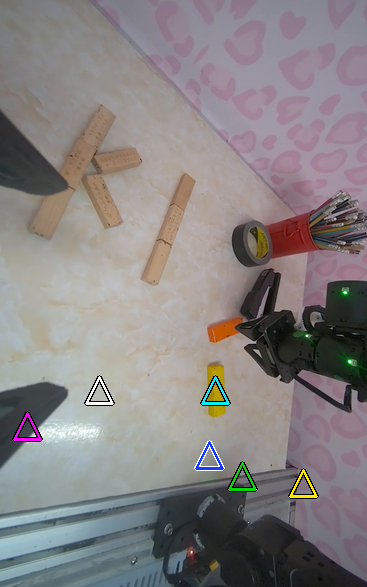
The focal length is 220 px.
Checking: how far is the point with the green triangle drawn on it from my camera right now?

Around 46.4 centimetres

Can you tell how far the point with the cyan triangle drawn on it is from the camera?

Around 41.7 centimetres

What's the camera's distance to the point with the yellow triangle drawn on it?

Around 55.3 centimetres

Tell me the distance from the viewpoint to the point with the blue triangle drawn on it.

Around 41.8 centimetres

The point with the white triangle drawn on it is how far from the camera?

Around 31.2 centimetres

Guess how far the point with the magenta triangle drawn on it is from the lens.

Around 7.0 centimetres

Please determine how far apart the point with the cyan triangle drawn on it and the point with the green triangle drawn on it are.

Around 21.1 centimetres

